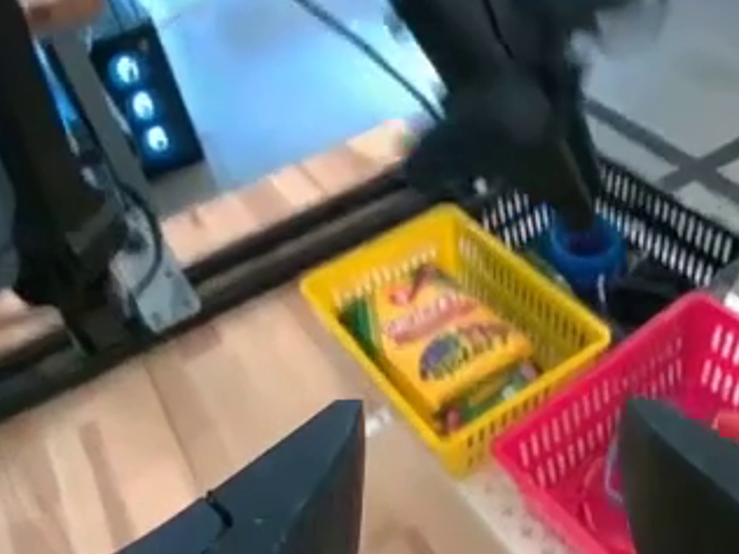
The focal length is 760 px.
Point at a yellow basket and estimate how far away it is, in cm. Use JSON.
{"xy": [443, 241], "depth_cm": 49.0}
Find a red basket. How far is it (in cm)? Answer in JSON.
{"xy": [702, 361], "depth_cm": 42.0}
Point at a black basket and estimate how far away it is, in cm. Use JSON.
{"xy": [698, 253], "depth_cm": 47.0}
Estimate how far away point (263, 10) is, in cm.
337.6
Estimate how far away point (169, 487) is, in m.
0.59
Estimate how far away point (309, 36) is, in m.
3.12
